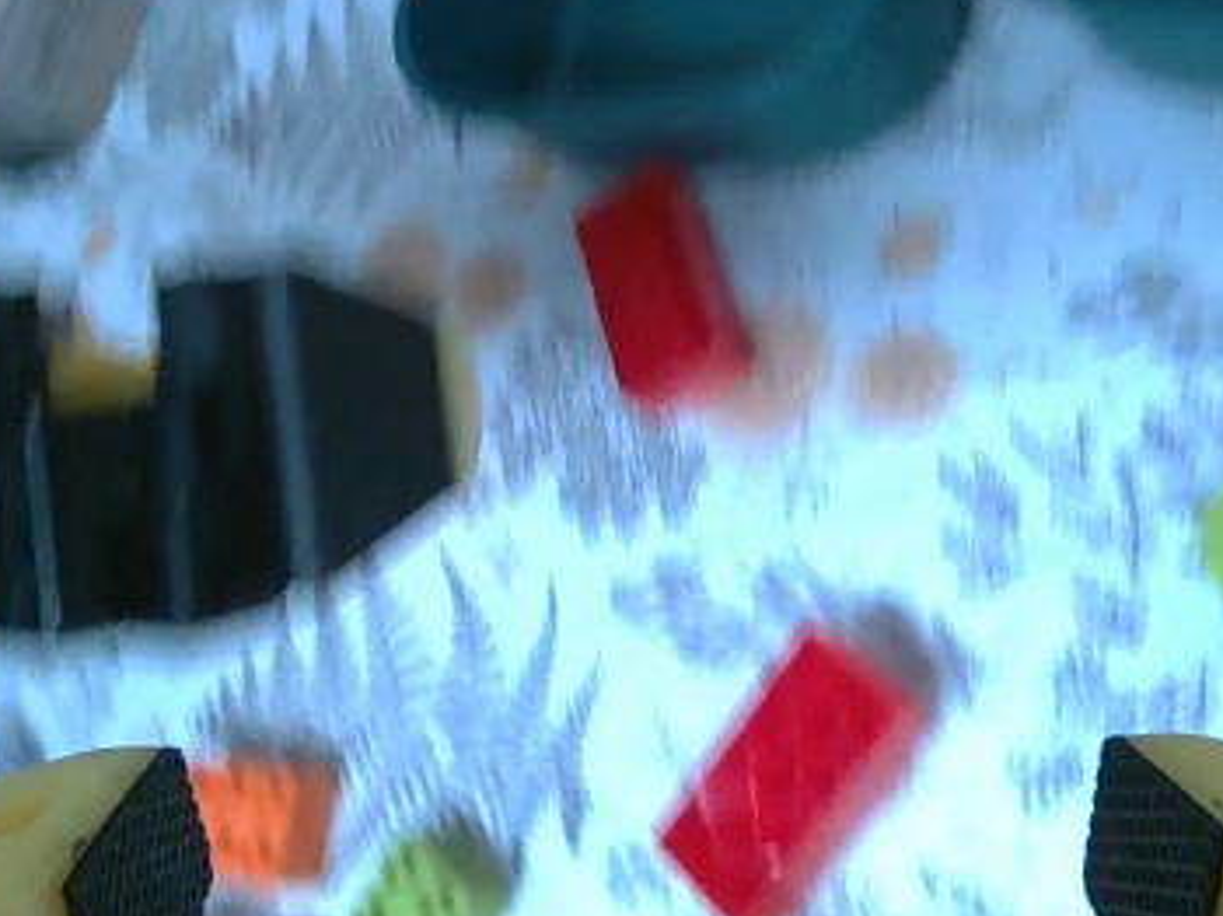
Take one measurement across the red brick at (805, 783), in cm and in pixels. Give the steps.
Actual span ≈ 3.5 cm
Opposite edges: (732, 730), (862, 825)
Span in pixels = √((862 - 732)² + (825 - 730)²) = 161 px
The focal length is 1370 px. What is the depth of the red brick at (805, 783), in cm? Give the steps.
Depth = focal length × actual span / span in pixels = 1370 × 3.5 / 161 = 29.8 cm
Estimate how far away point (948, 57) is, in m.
0.362
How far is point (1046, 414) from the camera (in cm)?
32.7
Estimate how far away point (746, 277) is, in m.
0.386
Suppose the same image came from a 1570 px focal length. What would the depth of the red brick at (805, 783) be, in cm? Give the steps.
Depth = focal length × actual span / span in pixels = 1570 × 3.5 / 161 = 34.1 cm
